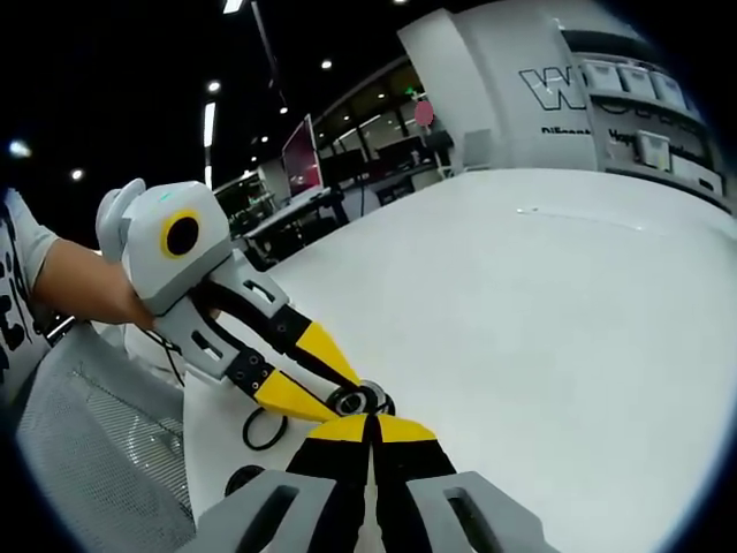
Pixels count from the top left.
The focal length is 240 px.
depth of the wheel seen at column 355, row 399 (inches) ... 5.4
depth of point column 427, row 260 (inches) ... 12.2
depth of point column 268, row 141 (inches) ... 139.6
depth of point column 486, row 438 (inches) ... 4.1
depth of point column 511, row 355 (inches) ... 5.7
depth of point column 397, row 133 (inches) ... 116.5
camera-to-point column 352, row 206 distance (inches) ... 69.7
